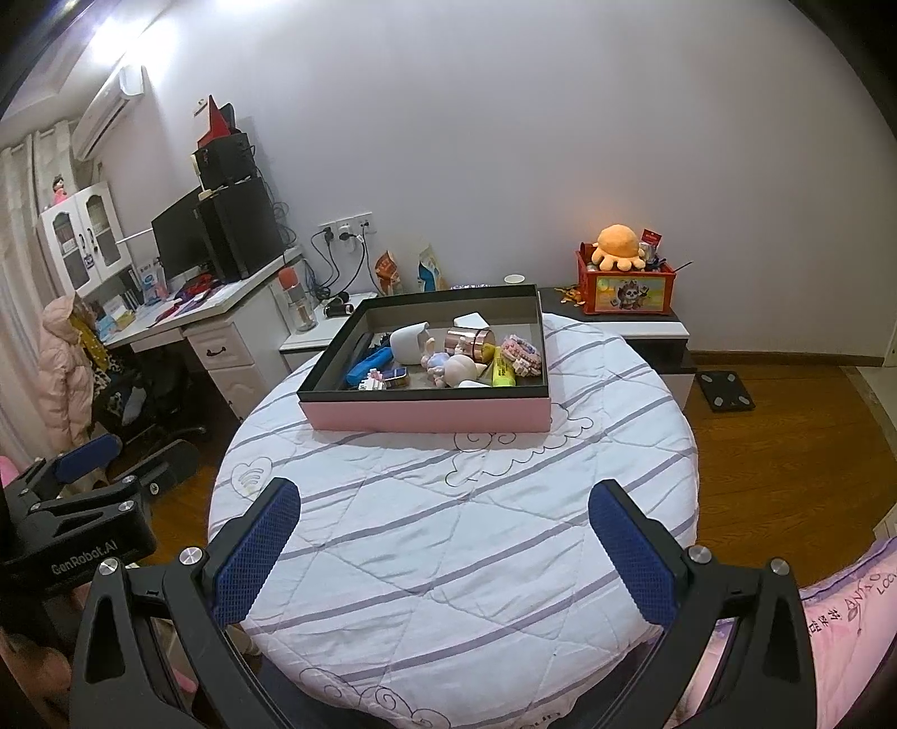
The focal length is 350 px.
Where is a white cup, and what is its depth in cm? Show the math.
Position in the image: (408, 341)
Opposite edges: (409, 326), (409, 364)
Size in the image = 364 - 326 = 38 px
Physical size ≈ 5.2 cm
Distance = focal length · physical size / size in the image = 350 · 5.2 / 38 = 47.9 cm
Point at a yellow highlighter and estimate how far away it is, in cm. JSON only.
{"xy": [503, 370], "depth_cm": 40.3}
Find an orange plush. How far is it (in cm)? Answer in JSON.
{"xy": [618, 245], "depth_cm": 94.8}
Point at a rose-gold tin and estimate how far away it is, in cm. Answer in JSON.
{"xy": [470, 341], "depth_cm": 41.5}
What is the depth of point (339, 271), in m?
1.41
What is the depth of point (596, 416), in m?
0.34
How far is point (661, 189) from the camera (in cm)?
92.7
